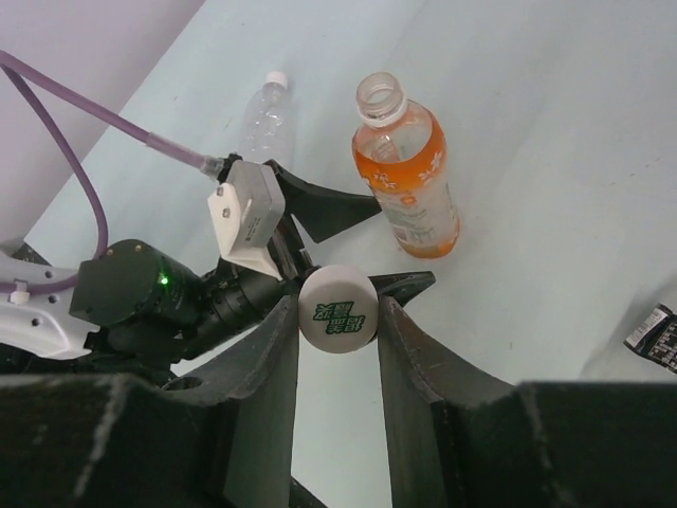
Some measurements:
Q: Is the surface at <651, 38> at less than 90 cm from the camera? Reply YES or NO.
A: YES.
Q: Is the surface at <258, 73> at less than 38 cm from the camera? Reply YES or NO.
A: NO.
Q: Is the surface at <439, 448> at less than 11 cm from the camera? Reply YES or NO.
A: YES.
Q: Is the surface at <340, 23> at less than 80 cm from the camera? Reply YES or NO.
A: YES.
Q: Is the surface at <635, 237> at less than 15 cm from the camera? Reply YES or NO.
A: NO.
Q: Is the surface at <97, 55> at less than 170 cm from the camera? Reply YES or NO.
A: YES.
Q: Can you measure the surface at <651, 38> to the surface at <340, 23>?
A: They're about 39.2 cm apart.
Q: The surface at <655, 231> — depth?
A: 36.7 cm.
